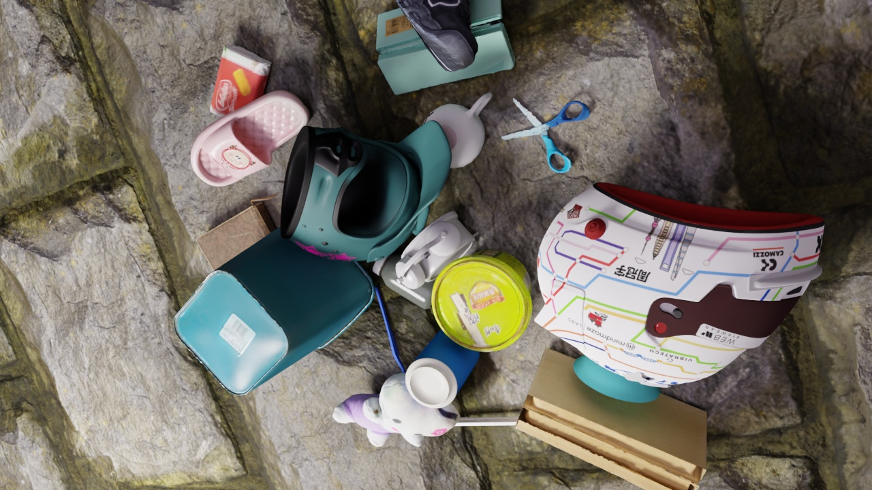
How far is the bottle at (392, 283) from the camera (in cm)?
98.2
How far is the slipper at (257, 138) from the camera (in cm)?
99.2
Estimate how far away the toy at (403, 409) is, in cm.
101.7
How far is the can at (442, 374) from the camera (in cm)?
95.1
